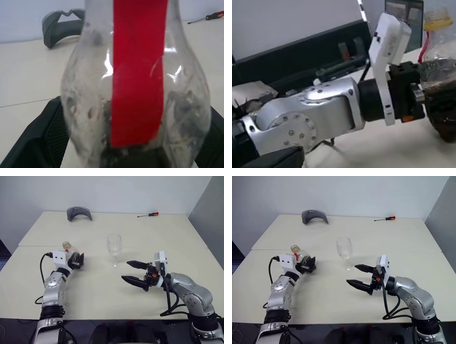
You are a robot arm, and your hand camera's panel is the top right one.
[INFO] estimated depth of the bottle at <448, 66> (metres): 0.36
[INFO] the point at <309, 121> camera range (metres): 0.35
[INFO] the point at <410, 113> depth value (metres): 0.36
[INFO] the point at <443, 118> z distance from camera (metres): 0.37
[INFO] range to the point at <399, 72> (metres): 0.35
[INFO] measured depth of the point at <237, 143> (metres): 0.33
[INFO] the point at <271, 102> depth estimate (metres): 0.37
